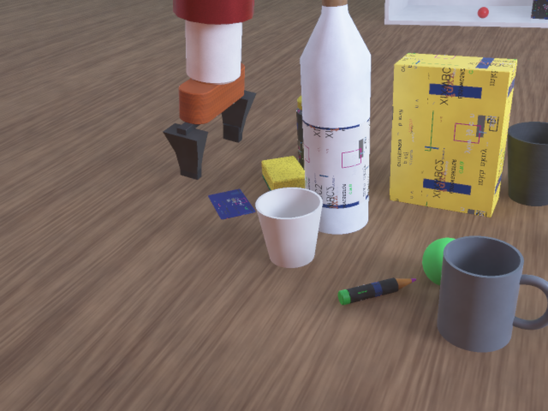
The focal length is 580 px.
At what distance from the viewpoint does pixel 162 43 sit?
1956 mm

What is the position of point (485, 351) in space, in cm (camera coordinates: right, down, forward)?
(21.2, 14.6, 57.6)

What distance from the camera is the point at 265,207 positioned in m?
0.742

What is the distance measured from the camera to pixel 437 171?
0.813 metres

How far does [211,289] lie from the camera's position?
69.8 cm

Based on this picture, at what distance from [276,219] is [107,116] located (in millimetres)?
761

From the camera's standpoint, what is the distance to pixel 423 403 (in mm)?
525

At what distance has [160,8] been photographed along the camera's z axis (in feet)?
8.595

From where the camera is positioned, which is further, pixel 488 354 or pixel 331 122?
pixel 331 122

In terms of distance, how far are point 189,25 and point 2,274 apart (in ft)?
1.499

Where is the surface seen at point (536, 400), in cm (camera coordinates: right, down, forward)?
(23.6, 17.5, 52.0)

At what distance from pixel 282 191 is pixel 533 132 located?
0.392 m

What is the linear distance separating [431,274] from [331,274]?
12.1 centimetres

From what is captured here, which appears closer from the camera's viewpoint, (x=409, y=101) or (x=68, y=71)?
(x=409, y=101)

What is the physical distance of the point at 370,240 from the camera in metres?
0.775

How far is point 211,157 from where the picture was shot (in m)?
1.060
